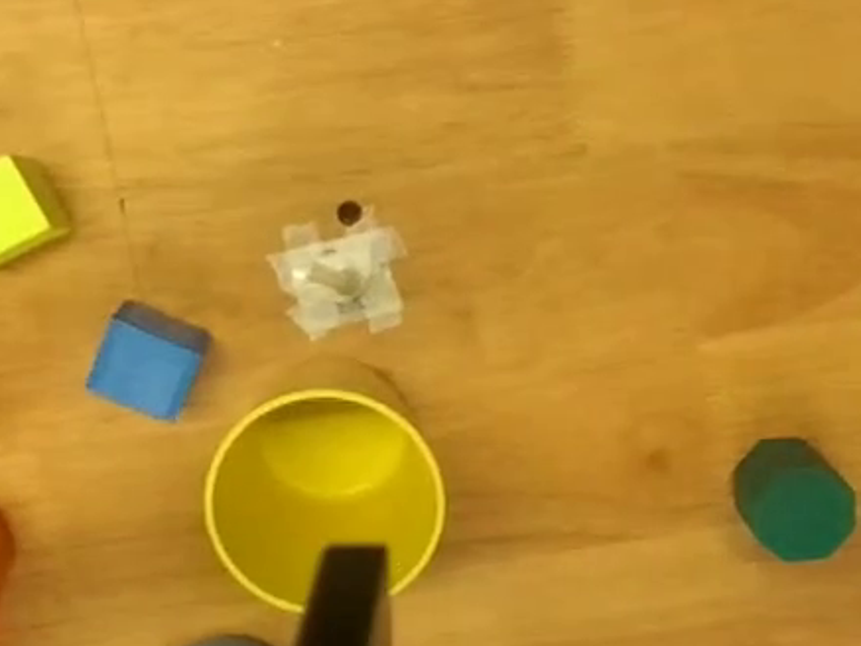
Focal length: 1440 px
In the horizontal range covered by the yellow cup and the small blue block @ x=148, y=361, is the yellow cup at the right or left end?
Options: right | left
right
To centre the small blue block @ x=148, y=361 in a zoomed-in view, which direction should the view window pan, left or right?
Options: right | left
left
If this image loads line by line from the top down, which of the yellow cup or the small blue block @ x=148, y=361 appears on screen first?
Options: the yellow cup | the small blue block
the small blue block
